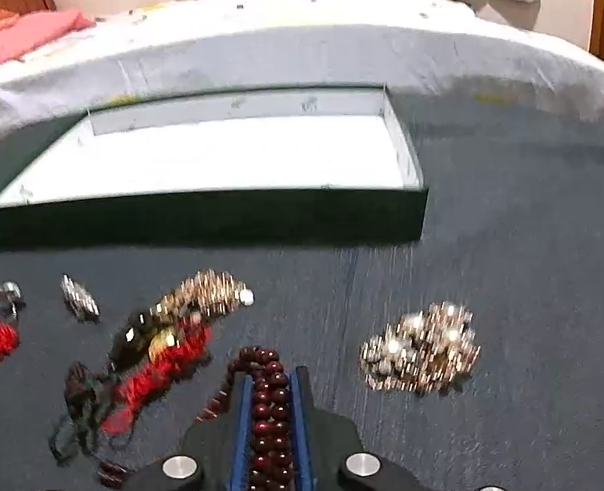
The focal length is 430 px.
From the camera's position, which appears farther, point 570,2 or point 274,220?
point 570,2

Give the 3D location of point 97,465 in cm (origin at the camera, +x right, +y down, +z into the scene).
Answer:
(-8.3, 8.9, 14.0)

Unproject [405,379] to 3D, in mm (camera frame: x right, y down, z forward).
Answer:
(45, 56, 170)

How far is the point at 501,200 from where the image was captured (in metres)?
0.283

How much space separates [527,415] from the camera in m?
0.151

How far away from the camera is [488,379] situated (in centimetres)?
16.8

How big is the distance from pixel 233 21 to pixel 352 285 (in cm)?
67.4

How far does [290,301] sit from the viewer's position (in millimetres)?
213

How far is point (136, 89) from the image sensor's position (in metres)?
0.620

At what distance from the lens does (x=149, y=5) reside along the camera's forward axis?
5.981 feet

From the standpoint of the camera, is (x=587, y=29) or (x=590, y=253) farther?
(x=587, y=29)

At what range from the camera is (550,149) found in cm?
35.0

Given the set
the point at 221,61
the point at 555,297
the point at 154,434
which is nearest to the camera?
the point at 154,434

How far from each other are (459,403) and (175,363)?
0.124m

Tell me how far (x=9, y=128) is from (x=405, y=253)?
0.807 meters

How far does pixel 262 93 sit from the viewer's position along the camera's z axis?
1.332ft

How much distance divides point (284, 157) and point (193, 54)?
1.205ft
